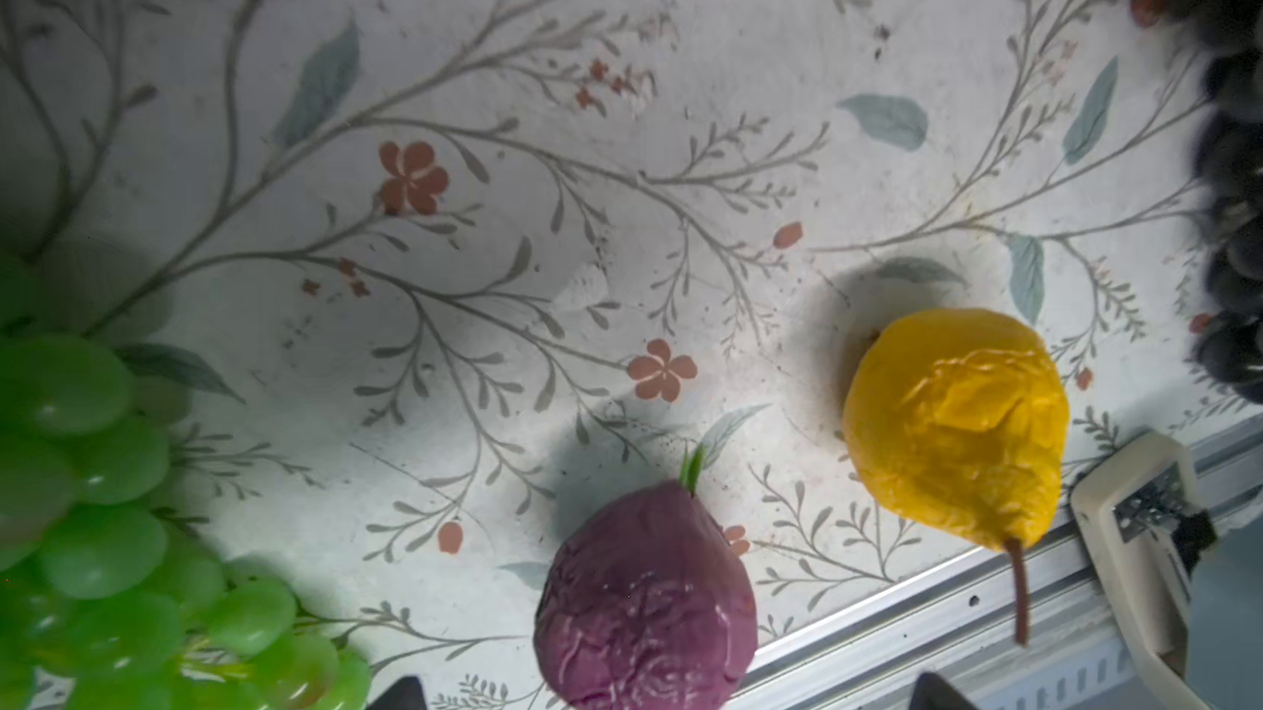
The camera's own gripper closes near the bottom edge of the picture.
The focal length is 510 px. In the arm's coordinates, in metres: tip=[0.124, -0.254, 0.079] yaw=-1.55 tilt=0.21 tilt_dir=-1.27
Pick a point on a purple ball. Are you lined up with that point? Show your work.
Purple ball: at (646, 613)
Spot straight below the gripper: (643, 630)
Offset right in the image ≈ 0.001 m
Offset up in the image ≈ 0.003 m
Image right, in the arm's axes = (cos(yaw), sin(yaw)) = (cos(-1.55), sin(-1.55)) = (0.021, -1.000)
Image up, in the arm's axes = (-sin(yaw), cos(yaw)) = (1.000, 0.021)
Move = offset right * image right + offset up * image up = 0.001 * (0.021, -1.000) + 0.003 * (1.000, 0.021) = (0.003, -0.001) m
Target = tip + move = (0.124, -0.254) + (0.003, -0.001) = (0.127, -0.255) m
Distance to move = sqrt(0.003^2 + (-0.001)^2) = 0.003 m
Lined up (within 0.02 m)? 0.003 < 0.02, so yes
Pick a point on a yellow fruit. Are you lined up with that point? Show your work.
Yellow fruit: at (957, 426)
Spot straight below the gripper: (643, 630)
Offset right in the image ≈ 0.076 m
Offset up in the image ≈ 0.035 m
Image right, in the arm's axes = (cos(yaw), sin(yaw)) = (cos(-1.55), sin(-1.55)) = (0.021, -1.000)
Image up, in the arm's axes = (-sin(yaw), cos(yaw)) = (1.000, 0.021)
Move = offset right * image right + offset up * image up = 0.076 * (0.021, -1.000) + 0.035 * (1.000, 0.021) = (0.037, -0.075) m
Target = tip + move = (0.124, -0.254) + (0.037, -0.075) = (0.161, -0.329) m
Distance to move = sqrt(0.037^2 + (-0.075)^2) = 0.084 m
Lined up (within 0.02 m)? 0.084 >= 0.02, so no
